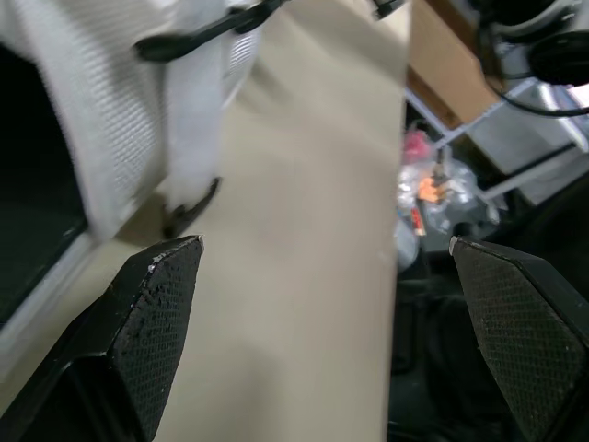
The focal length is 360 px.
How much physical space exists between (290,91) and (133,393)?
0.17 m

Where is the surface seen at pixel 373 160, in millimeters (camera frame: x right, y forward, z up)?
(46, 217, 37)

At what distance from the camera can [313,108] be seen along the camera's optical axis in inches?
8.02

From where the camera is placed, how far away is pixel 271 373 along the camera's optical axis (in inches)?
4.71

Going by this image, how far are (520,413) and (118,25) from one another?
11.0cm

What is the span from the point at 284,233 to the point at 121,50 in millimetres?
93

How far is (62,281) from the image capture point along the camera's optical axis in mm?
83

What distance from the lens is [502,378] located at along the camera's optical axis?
3.07 inches

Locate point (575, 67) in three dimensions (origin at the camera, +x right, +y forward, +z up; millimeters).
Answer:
(210, 268, 115)

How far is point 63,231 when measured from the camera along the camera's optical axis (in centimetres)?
8.4

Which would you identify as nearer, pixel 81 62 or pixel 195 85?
pixel 81 62

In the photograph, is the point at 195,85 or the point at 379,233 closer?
the point at 195,85

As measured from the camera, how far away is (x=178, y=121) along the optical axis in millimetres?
92

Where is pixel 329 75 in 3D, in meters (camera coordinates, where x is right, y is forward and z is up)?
(0.021, 0.230, 0.094)

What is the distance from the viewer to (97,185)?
0.07 m

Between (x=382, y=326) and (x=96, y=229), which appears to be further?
(x=382, y=326)

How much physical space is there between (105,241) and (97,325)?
0.128 feet

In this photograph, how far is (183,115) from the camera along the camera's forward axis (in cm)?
9.3

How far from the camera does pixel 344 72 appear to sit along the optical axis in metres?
0.24

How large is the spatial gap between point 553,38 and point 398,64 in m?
0.11

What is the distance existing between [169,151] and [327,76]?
16.1 cm

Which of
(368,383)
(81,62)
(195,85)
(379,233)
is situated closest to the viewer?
(81,62)

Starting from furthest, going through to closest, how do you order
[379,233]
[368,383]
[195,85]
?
[379,233] → [368,383] → [195,85]
